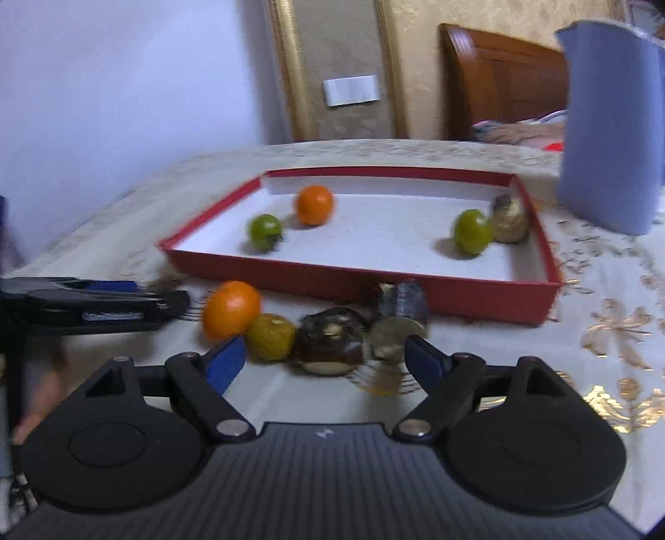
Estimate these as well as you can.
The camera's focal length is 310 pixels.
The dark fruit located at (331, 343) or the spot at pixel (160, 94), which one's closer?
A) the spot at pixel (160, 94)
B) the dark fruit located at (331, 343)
B)
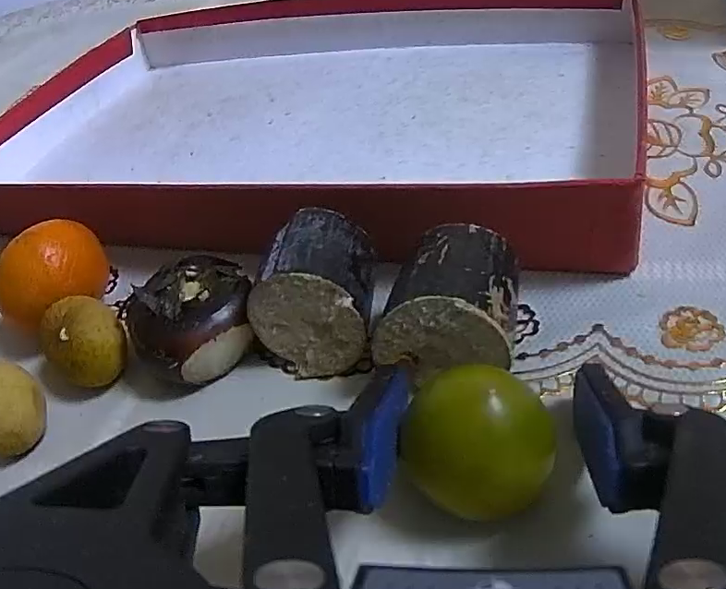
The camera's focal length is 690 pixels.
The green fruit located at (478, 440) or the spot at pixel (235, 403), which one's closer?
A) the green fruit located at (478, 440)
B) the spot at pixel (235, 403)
A)
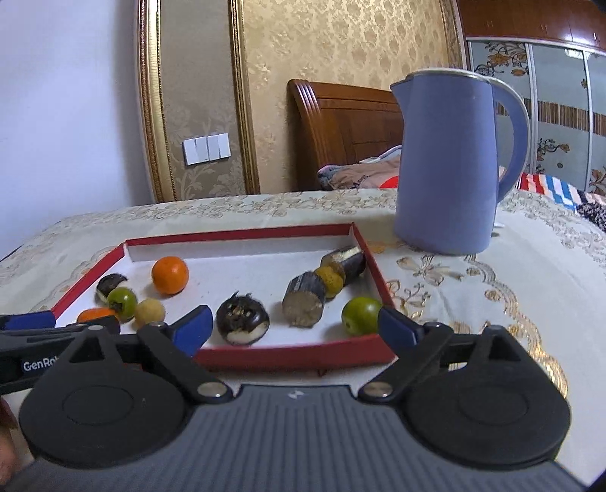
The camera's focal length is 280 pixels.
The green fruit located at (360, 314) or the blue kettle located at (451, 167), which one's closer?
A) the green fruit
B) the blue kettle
A)
